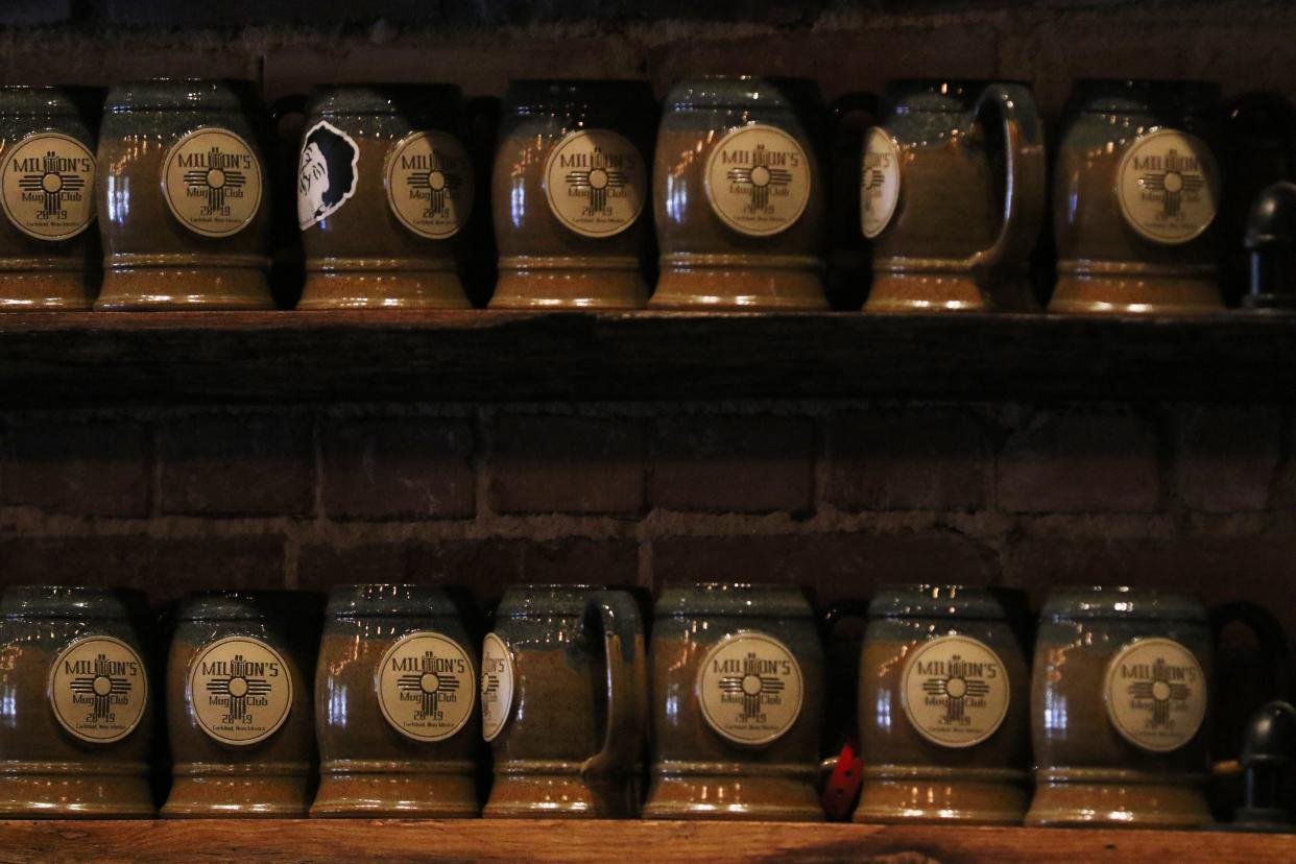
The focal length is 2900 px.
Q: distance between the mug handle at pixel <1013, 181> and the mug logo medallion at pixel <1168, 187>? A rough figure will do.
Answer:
0.1 m
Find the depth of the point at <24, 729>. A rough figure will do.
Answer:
1.8 m
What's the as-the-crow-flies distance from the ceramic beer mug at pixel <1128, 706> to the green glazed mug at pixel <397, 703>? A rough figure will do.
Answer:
0.4 m
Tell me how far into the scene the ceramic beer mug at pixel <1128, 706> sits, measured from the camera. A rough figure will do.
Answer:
1.7 m
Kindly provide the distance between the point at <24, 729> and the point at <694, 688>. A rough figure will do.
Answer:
0.4 m
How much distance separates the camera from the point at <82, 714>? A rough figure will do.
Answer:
1.8 m
